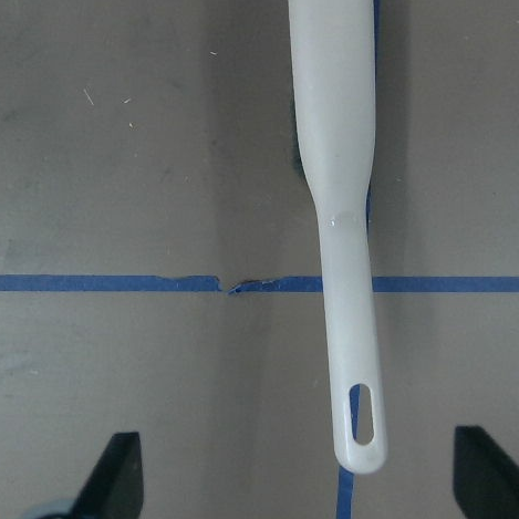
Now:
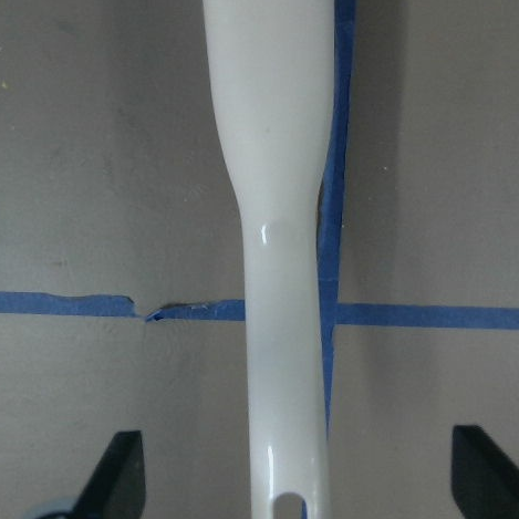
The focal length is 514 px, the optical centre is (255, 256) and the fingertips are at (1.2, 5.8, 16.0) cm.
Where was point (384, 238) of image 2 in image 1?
[398, 229]
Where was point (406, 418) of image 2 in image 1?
[416, 360]
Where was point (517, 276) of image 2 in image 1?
[490, 252]
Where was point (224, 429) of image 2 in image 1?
[284, 376]
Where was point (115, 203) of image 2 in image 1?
[208, 208]
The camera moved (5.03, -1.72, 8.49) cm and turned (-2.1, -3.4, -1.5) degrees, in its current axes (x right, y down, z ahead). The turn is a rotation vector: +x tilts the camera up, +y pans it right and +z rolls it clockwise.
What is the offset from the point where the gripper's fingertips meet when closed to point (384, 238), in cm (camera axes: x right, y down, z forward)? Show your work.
Same point in image 1: (398, 229)
Lens distortion: small
Without the rotation = (398, 229) rotated by (2.1, 3.4, 1.5) degrees = (433, 214)
Disparity in x = 433 - 384 = 49 px
Pixels from centre = 433 - 255 = 178 px
Depth = (focal length · move right - pixels from centre · move ahead) / disparity = (514 · 5.03 - 178 · 8.49) / 49 = (2585.42 - 1511.22) / 49 = 1074.2 / 49 = 21.9 cm
Right of the camera = (x - centre x) · depth / focal length = (384 - 255) · 21.9 / 514 = 5.5 cm
Down from the camera = (y - centre y) · depth / focal length = (238 - 256) · 21.9 / 514 = -0.8 cm
Offset = (right, down, depth) - fingertips = (5.5, -0.8, 21.9) - (1.2, 5.8, 16.0) = (4.3, -6.6, 5.9) cm
Between the fingers? no
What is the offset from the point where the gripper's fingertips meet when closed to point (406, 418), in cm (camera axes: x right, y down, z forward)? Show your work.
Same point in image 1: (416, 360)
Lens distortion: small
Without the rotation = (416, 360) rotated by (2.1, 3.4, 1.5) degrees = (446, 347)
Disparity in y = 347 - 418 = -71 px
Pixels from centre = 347 - 256 = 91 px
Depth = (focal length · move down - pixels from centre · move ahead) / disparity = (514 · (-1.72) - 91 · 8.49) / (-71) = (-884.08 - 772.59) / (-71) = -1656.67 / (-71) = 23.3 cm
Right of the camera = (x - centre x) · depth / focal length = (406 - 255) · 23.3 / 514 = 6.8 cm
Down from the camera = (y - centre y) · depth / focal length = (418 - 256) · 23.3 / 514 = 7.3 cm
Offset = (right, down, depth) - fingertips = (6.8, 7.3, 23.3) - (1.2, 5.8, 16.0) = (5.6, 1.5, 7.3) cm
Between the fingers? no
